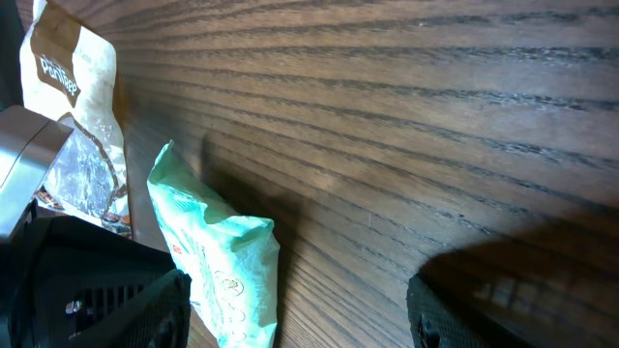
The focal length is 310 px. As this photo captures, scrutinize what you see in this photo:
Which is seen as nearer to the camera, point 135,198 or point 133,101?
point 133,101

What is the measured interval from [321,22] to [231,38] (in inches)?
1.79

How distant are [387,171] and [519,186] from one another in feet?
0.108

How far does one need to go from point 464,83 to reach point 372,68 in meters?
0.024

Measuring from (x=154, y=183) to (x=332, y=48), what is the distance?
3.62 inches

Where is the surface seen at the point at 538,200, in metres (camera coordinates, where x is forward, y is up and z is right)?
(0.068, -0.006, 0.051)

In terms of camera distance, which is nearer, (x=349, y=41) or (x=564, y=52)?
(x=564, y=52)

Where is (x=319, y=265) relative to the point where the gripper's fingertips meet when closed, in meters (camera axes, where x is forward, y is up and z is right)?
(0.030, -0.002, 0.005)

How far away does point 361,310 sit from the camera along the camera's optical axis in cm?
11.7

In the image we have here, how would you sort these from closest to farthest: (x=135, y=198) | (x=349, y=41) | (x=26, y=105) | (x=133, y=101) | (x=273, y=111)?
(x=349, y=41)
(x=273, y=111)
(x=133, y=101)
(x=135, y=198)
(x=26, y=105)

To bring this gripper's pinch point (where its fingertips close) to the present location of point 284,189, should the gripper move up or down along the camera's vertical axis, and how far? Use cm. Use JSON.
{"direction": "up", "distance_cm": 2.8}

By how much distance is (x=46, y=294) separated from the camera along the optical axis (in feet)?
0.455

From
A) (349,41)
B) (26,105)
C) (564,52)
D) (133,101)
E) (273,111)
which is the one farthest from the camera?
(26,105)

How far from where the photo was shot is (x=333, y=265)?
120 mm

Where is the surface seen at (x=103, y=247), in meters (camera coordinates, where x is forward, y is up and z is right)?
(0.168, -0.041, -0.109)

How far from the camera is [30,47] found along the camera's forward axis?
10.18 inches

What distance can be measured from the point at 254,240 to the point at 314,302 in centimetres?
4.3

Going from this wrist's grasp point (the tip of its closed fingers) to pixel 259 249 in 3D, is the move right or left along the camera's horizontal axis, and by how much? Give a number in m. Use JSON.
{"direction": "left", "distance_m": 0.018}

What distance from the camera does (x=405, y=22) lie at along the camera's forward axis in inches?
3.00

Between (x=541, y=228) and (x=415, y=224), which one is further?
(x=415, y=224)

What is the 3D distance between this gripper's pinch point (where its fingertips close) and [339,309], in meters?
0.038

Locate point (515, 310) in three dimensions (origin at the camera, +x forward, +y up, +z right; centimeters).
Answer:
(7.8, -3.5, 5.2)

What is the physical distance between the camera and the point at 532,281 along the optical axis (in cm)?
7.4

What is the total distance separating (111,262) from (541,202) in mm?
184

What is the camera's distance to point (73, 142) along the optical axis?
10.55 inches

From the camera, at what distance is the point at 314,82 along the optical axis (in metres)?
0.100

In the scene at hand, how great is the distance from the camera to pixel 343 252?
0.374 feet
